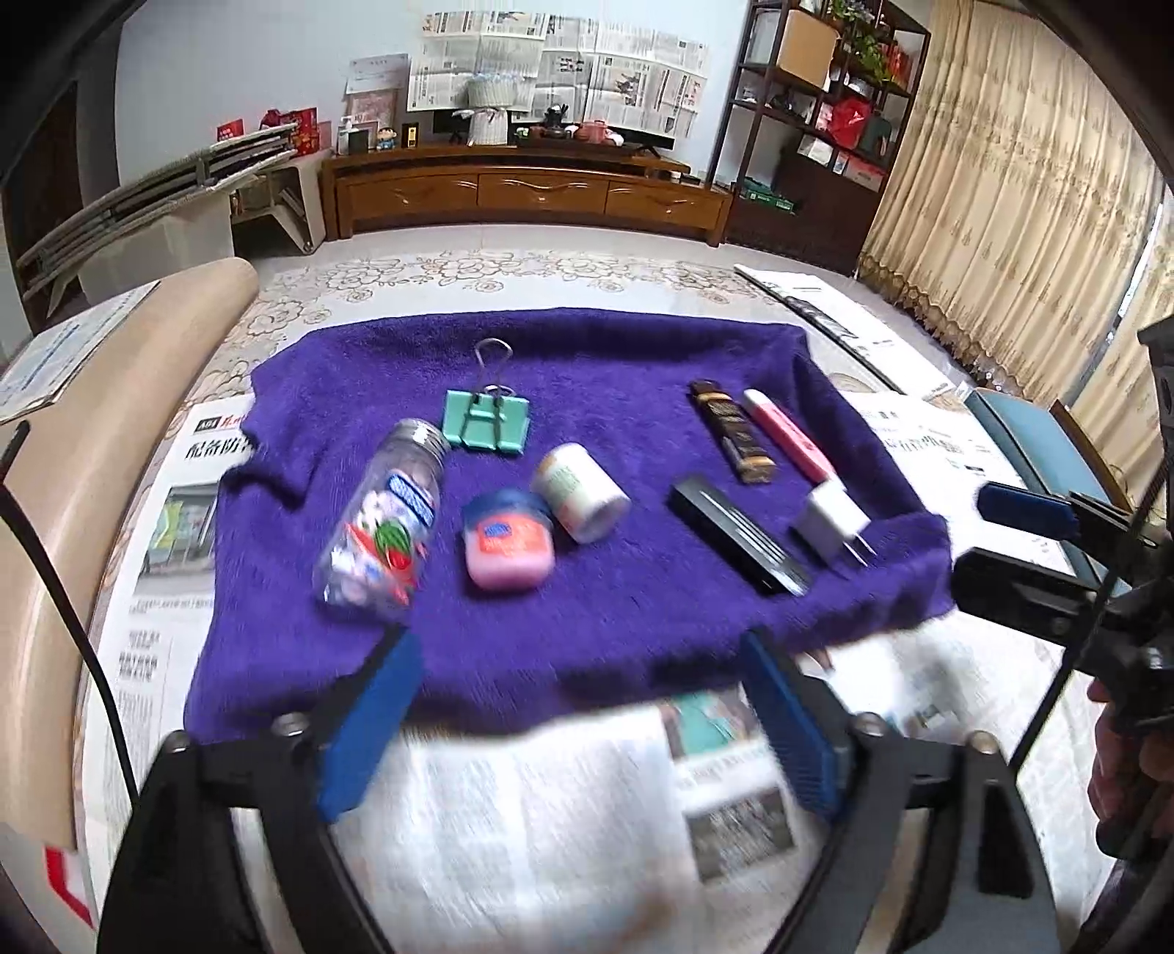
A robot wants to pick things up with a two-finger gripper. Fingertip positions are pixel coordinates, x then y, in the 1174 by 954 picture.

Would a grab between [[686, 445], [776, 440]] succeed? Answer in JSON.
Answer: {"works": false, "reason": "blocked"}

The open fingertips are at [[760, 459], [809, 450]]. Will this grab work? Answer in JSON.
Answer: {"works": false, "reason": "finger_hits_object"}

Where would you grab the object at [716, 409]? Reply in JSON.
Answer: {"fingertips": [[696, 432], [755, 428]]}

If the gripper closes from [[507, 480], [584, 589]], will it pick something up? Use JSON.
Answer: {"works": true}

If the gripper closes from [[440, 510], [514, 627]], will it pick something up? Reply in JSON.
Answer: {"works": false, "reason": "blocked"}

